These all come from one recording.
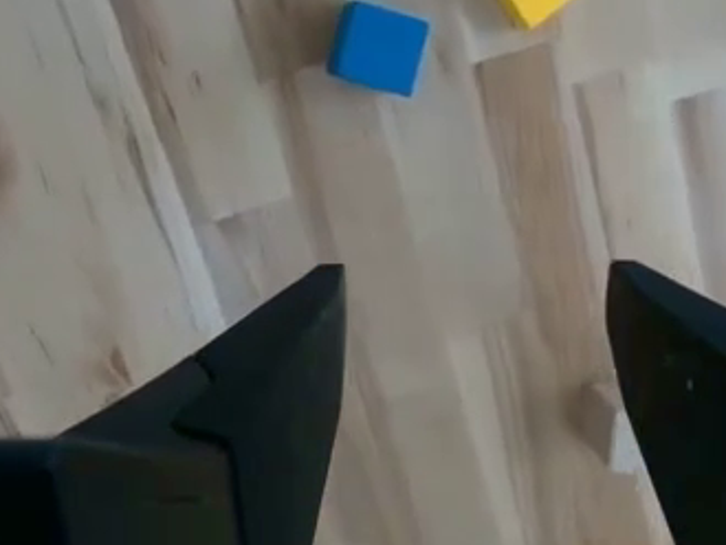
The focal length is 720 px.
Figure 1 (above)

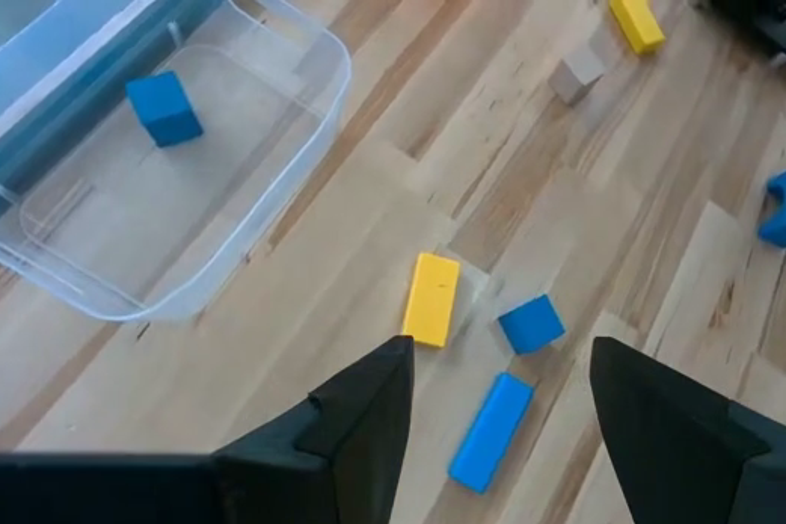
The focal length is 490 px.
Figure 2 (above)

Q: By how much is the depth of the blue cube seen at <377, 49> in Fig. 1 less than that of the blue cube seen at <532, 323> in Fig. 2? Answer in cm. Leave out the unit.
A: 5.7
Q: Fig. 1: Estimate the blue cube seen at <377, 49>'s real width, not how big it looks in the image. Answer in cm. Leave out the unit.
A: 3.5
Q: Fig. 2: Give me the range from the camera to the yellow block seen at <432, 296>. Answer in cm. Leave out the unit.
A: 33.1
